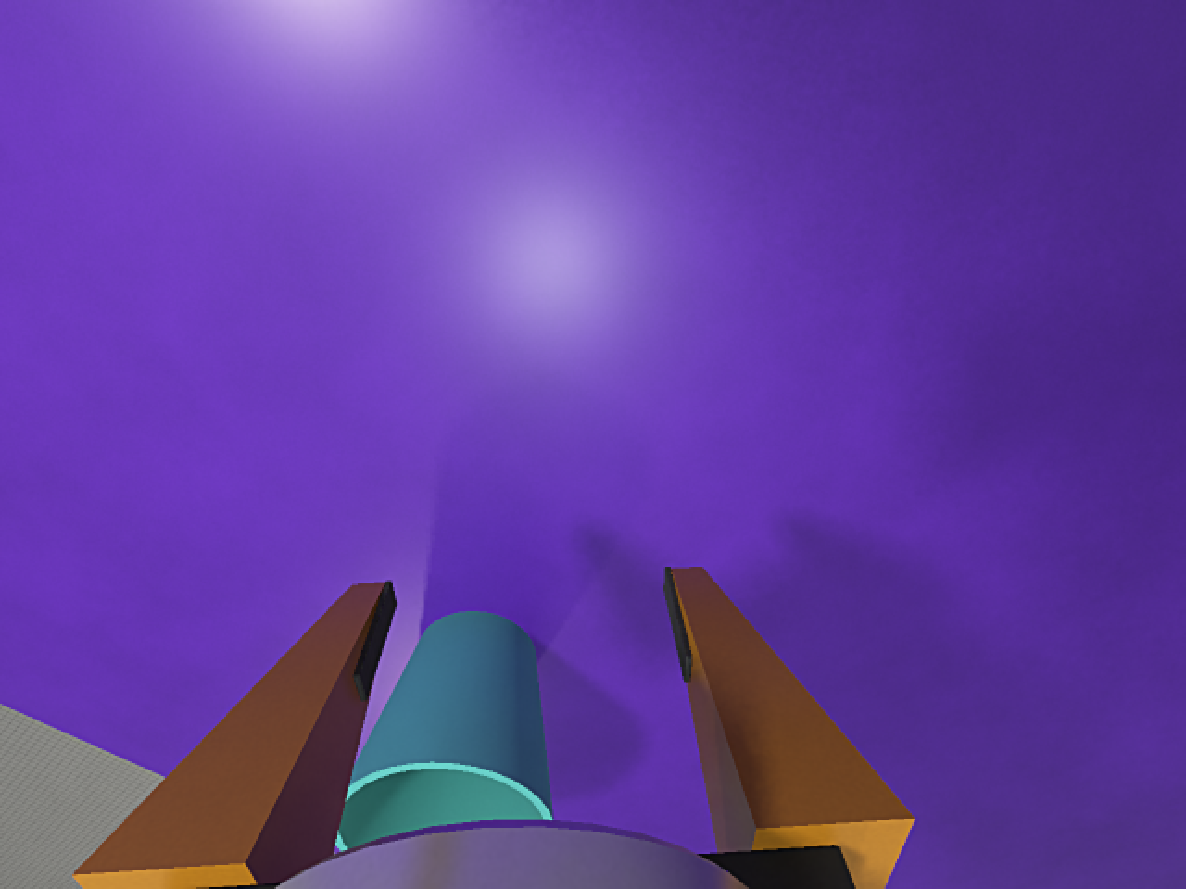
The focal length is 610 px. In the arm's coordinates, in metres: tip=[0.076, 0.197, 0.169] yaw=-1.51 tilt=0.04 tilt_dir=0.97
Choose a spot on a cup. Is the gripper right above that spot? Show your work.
Cup: pixel (456, 725)
Going straight down, the gripper lands at: (549, 403)
Gap right in the picture ≈ -0.034 m
Gap up in the picture ≈ -0.091 m
Picture right, in the arm's axes = (cos(yaw), sin(yaw)) = (cos(-1.51), sin(-1.51)) = (0.061, -0.998)
Picture up, in the arm's axes = (-sin(yaw), cos(yaw)) = (0.998, 0.061)
Move = gap right · picture right + gap up · picture up = -0.034 · (0.061, -0.998) + (-0.091) · (0.998, 0.061) = (-0.093, 0.028) m
Goal = tip + move = (0.076, 0.197) + (-0.093, 0.028) = (-0.017, 0.225) m
Length of the move = √((-0.093)² + 0.028²) = 0.097 m
Lined up (within 0.02 m)? 0.097 ≥ 0.02, so no
